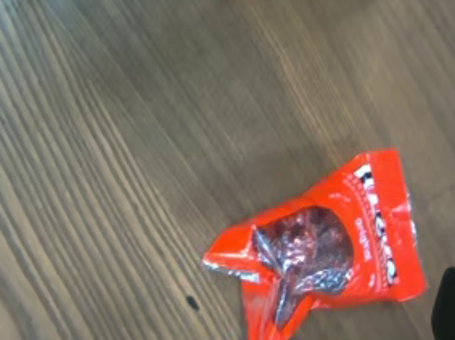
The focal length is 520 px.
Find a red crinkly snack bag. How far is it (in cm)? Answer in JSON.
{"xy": [322, 254], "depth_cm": 34.4}
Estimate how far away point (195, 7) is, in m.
0.370
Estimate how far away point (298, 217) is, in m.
0.350
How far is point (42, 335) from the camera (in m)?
0.347
